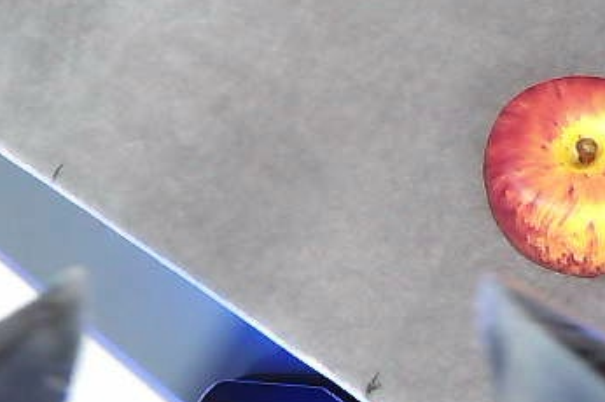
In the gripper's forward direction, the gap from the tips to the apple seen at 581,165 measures 0.142 m.
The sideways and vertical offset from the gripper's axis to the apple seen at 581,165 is 0.104 m right and 0.035 m down.
